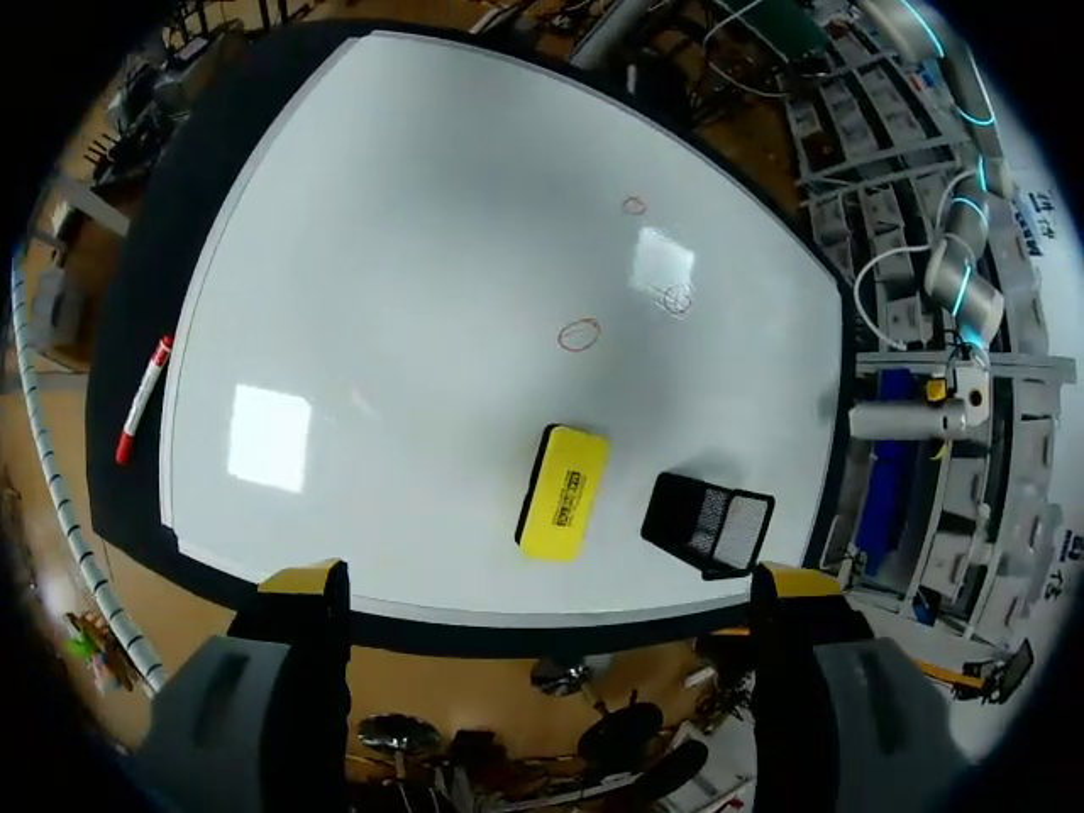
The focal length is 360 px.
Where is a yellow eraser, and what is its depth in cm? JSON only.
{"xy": [569, 464], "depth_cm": 27.6}
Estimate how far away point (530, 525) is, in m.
0.269
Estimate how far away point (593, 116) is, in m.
0.292
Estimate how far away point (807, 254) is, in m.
0.448
